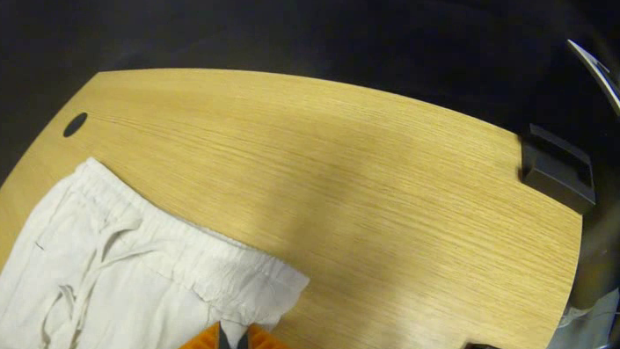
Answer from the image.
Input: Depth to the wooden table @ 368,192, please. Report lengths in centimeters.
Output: 18cm
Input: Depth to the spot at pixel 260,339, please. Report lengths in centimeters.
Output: 11cm
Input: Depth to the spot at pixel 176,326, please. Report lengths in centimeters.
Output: 13cm
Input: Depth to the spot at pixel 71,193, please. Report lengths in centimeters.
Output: 22cm
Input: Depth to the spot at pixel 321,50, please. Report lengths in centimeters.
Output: 69cm
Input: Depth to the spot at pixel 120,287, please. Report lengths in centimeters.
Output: 15cm
